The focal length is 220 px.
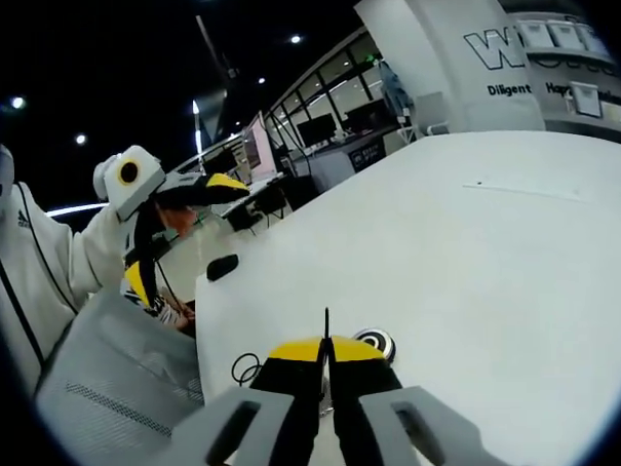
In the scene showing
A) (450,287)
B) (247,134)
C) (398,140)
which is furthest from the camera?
(398,140)

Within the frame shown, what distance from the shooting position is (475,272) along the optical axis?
188mm

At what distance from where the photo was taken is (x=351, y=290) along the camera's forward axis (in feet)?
0.878

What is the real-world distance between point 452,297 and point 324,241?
268 millimetres

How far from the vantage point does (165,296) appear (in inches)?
36.18

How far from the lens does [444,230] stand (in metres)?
0.276

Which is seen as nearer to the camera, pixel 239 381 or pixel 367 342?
pixel 367 342

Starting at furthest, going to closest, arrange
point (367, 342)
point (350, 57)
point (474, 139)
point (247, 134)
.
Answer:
point (350, 57) → point (247, 134) → point (474, 139) → point (367, 342)

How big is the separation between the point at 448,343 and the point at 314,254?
0.912ft

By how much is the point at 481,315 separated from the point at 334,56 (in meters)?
4.375

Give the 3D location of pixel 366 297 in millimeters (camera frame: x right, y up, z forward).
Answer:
(67, -77, 245)

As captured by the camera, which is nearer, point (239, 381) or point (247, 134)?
point (239, 381)

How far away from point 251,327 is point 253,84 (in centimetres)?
473.5

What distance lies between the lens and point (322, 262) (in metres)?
0.357

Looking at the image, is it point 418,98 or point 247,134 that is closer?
point 247,134

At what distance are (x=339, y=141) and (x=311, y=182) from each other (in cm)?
61.8

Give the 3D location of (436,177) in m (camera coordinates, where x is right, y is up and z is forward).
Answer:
(0.300, 0.135, 0.445)

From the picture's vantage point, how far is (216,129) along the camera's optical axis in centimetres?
77.2

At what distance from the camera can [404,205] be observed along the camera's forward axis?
397 mm

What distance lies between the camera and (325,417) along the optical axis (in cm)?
13.5

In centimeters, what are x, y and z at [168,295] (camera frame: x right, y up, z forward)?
(-76.0, -32.7, 94.8)

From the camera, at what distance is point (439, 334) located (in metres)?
0.157
